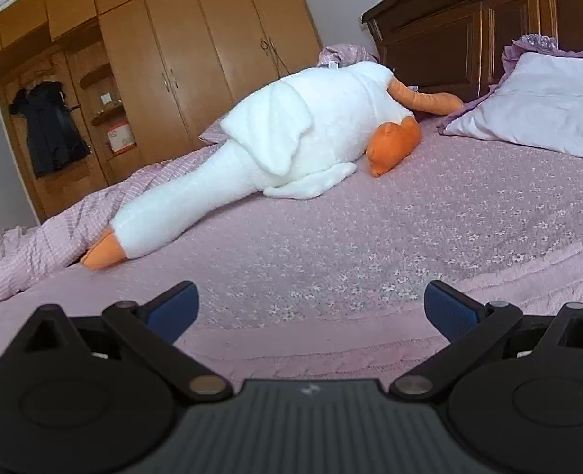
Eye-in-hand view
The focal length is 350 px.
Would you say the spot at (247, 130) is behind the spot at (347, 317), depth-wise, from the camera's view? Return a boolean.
True
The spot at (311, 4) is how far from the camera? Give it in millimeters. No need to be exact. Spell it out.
Two thousand three hundred eighty-two millimetres
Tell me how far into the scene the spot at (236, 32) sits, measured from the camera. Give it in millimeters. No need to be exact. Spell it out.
Two thousand four hundred eighteen millimetres
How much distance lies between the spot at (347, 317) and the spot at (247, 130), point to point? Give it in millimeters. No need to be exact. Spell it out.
Five hundred fifty-four millimetres
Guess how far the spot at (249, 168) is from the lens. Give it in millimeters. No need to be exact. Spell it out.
Seven hundred sixty-four millimetres
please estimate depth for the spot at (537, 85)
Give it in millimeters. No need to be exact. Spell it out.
Five hundred seventy-three millimetres
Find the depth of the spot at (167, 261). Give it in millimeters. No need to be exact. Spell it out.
Six hundred sixteen millimetres
